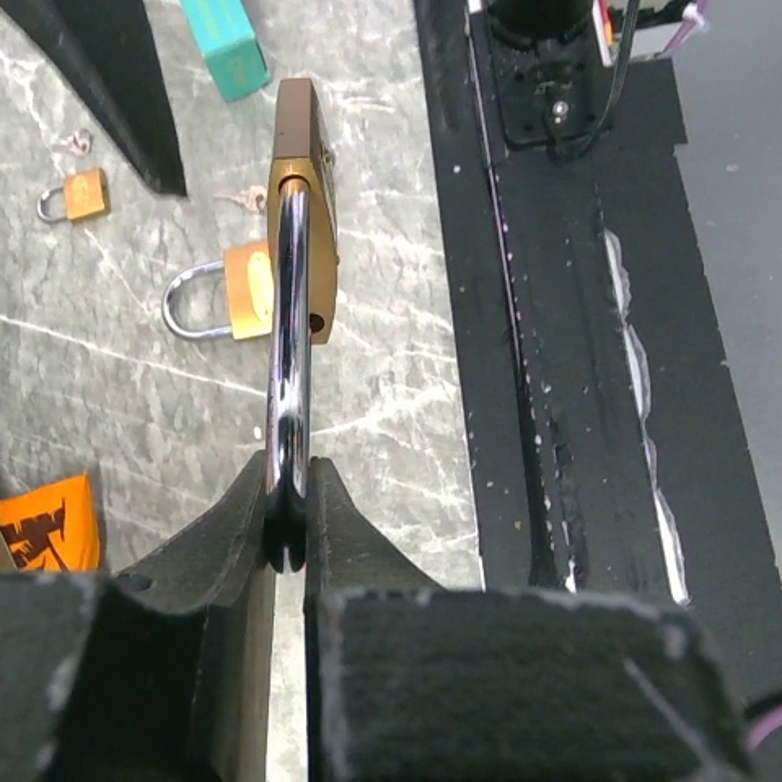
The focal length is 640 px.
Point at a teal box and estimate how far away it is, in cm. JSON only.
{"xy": [219, 23], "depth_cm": 44.3}
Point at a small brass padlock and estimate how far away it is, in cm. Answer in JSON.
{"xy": [85, 191], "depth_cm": 47.9}
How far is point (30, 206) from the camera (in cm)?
49.9
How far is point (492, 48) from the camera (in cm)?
44.5
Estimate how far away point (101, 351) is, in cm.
45.8
